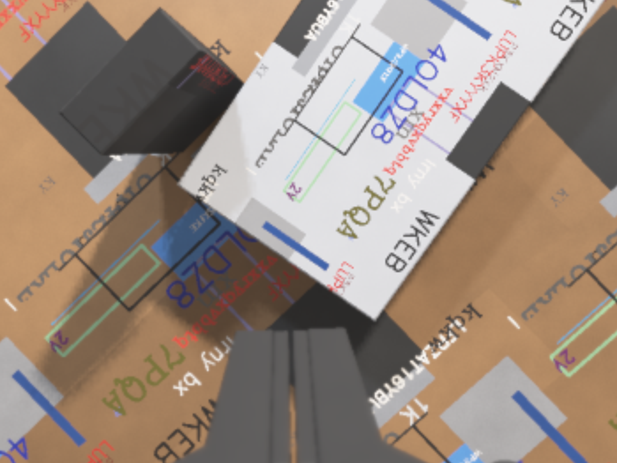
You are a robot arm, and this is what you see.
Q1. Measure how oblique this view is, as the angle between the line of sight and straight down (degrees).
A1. 7

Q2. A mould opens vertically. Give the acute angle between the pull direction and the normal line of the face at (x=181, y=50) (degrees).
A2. 1

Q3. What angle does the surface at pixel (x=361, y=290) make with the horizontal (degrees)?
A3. 0

